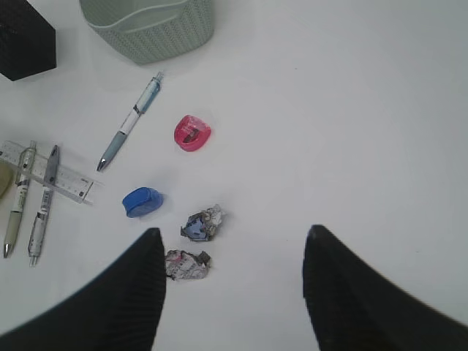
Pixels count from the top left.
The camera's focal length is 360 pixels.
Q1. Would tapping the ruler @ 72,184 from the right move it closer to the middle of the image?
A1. No.

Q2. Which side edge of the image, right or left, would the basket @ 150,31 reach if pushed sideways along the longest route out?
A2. Right.

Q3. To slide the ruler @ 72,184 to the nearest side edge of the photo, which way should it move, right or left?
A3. Left.

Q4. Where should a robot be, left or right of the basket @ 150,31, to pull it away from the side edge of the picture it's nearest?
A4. Right.

